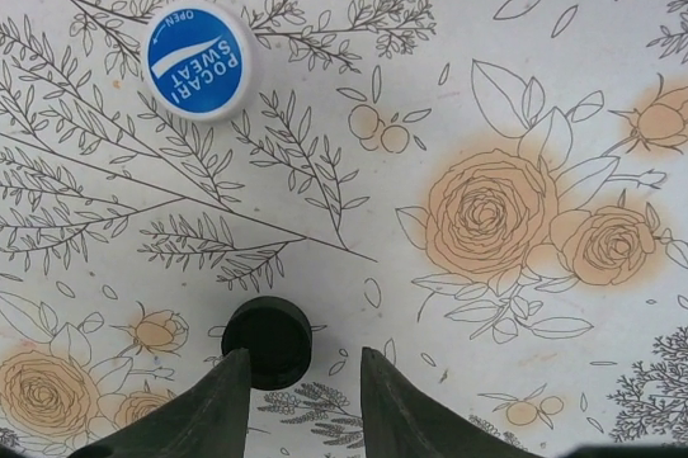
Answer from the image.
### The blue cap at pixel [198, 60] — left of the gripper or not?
Yes.

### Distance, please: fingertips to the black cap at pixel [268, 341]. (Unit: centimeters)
roughly 2.3 cm

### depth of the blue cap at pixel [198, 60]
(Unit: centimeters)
I'd say 12.7 cm.

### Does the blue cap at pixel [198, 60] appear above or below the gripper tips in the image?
In the image, the blue cap at pixel [198, 60] is above the gripper tips.

